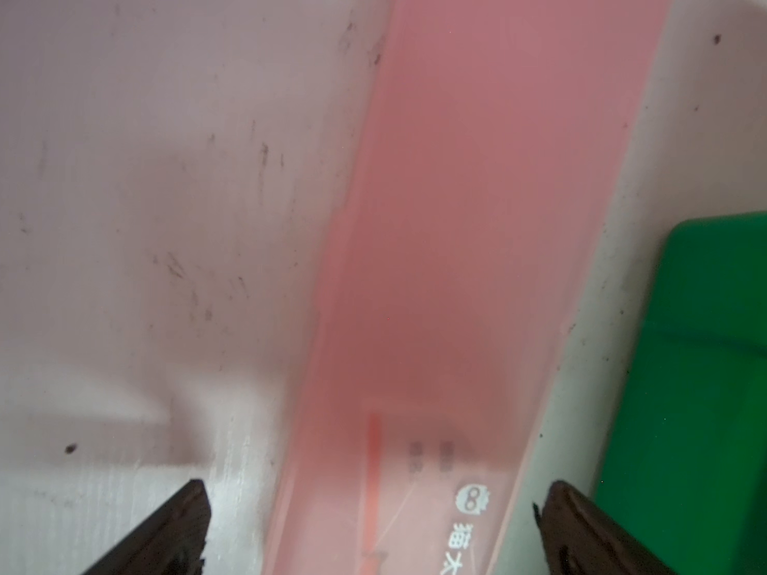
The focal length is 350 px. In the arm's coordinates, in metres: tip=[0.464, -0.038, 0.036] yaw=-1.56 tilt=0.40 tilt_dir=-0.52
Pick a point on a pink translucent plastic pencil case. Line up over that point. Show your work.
Pink translucent plastic pencil case: at (463, 235)
Going straight down, the gripper lands at: (360, 456)
Offset right in the image ≈ 0.033 m
Offset up in the image ≈ 0.069 m
Image right, in the arm's axes = (cos(yaw), sin(yaw)) = (cos(-1.56), sin(-1.56)) = (0.011, -1.000)
Image up, in the arm's axes = (-sin(yaw), cos(yaw)) = (1.000, 0.011)
Move = offset right × image right + offset up × image up = 0.033 × (0.011, -1.000) + 0.069 × (1.000, 0.011) = (0.069, -0.032) m
Goal = tip + move = (0.464, -0.038) + (0.069, -0.032) = (0.533, -0.070) m
Distance to move = √(0.069² + (-0.032)²) = 0.076 m
Already lined up (within 0.02 m)? 0.076 ≥ 0.02, so no
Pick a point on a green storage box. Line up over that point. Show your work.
Green storage box: at (736, 461)
Going straight down, the gripper lands at: (360, 456)
Offset right in the image ≈ 0.094 m
Offset up in the image ≈ 0.011 m
Image right, in the arm's axes = (cos(yaw), sin(yaw)) = (cos(-1.56), sin(-1.56)) = (0.011, -1.000)
Image up, in the arm's axes = (-sin(yaw), cos(yaw)) = (1.000, 0.011)
Move = offset right × image right + offset up × image up = 0.094 × (0.011, -1.000) + 0.011 × (1.000, 0.011) = (0.012, -0.094) m
Goal = tip + move = (0.464, -0.038) + (0.012, -0.094) = (0.476, -0.132) m
Distance to move = √(0.012² + (-0.094)²) = 0.095 m
Already lined up (within 0.02 m)? 0.095 ≥ 0.02, so no
